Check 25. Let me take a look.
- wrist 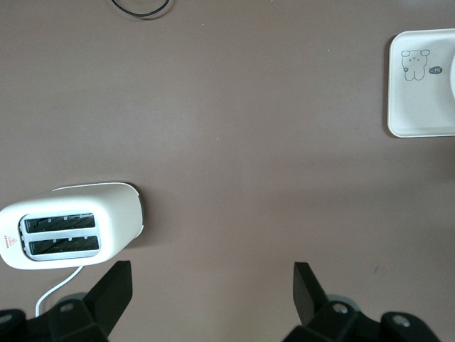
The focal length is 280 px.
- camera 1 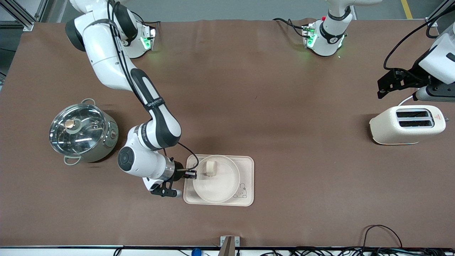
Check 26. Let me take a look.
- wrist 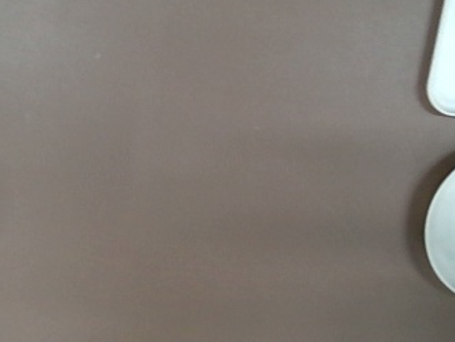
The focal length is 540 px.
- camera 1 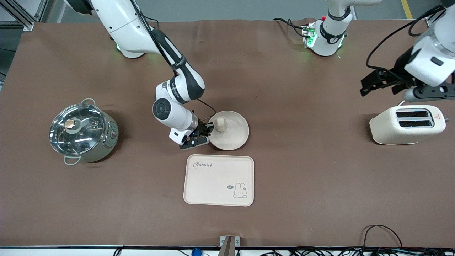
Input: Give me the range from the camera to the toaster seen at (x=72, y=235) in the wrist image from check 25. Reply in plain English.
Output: The toaster seen at (x=72, y=235) in the wrist image from check 25 appears at a camera distance of 0.519 m.
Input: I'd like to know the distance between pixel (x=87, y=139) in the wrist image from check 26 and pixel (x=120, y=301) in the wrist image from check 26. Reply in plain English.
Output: The segment joining pixel (x=87, y=139) in the wrist image from check 26 and pixel (x=120, y=301) in the wrist image from check 26 has a length of 0.199 m.
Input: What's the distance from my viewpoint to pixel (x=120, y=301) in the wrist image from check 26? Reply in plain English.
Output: The distance between the lens and pixel (x=120, y=301) in the wrist image from check 26 is 0.636 m.
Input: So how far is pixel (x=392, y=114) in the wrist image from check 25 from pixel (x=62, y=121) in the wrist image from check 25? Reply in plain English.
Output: In the real scene, pixel (x=392, y=114) in the wrist image from check 25 and pixel (x=62, y=121) in the wrist image from check 25 are separated by 0.740 m, point to point.
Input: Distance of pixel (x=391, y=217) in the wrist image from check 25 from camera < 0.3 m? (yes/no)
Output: No
